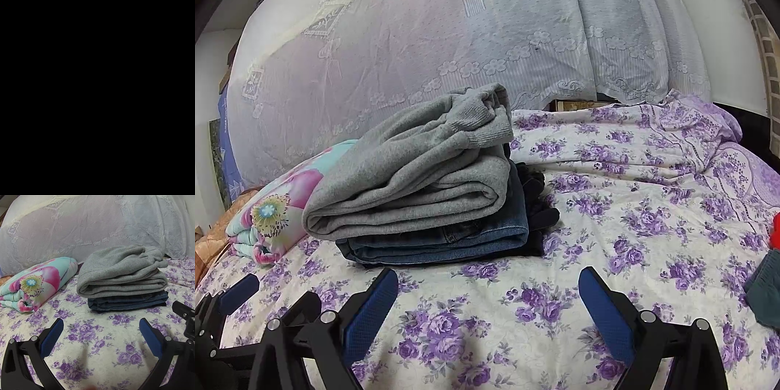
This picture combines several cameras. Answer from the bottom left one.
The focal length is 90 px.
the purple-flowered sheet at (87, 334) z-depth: 18.0 cm
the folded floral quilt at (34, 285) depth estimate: 24.1 cm
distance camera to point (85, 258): 57.0 cm
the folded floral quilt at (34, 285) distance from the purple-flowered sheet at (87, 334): 21.6 cm
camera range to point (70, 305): 28.2 cm
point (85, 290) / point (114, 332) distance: 11.0 cm
